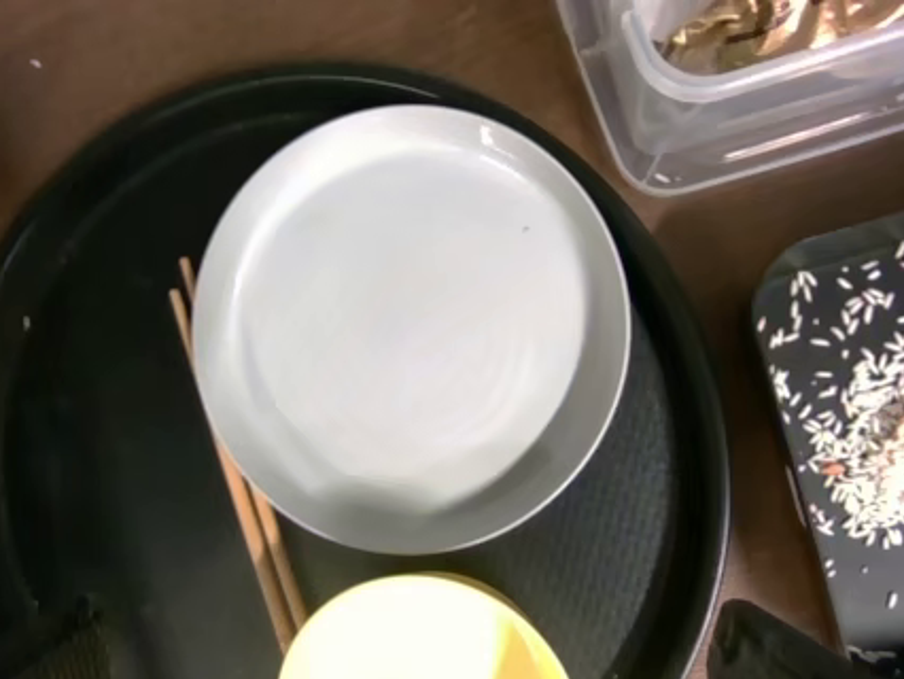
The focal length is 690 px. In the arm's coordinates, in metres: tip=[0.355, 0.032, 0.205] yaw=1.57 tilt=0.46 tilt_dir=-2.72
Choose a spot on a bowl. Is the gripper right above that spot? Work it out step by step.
Bowl: at (423, 677)
Spot straight below the gripper: (503, 456)
Error right in the picture ≈ -0.034 m
Error up in the picture ≈ -0.099 m
Picture right, in the arm's axes = (cos(yaw), sin(yaw)) = (cos(1.57), sin(1.57)) = (0.001, 1.000)
Picture up, in the arm's axes = (-sin(yaw), cos(yaw)) = (-1.000, 0.001)
Move = error right × picture right + error up × picture up = -0.034 × (0.001, 1.000) + (-0.099) × (-1.000, 0.001) = (0.099, -0.034) m
Target = tip + move = (0.355, 0.032) + (0.099, -0.034) = (0.454, -0.002) m
Length of the move = √(0.099² + (-0.034)²) = 0.105 m
Lined up (within 0.02 m)? 0.105 ≥ 0.02, so no
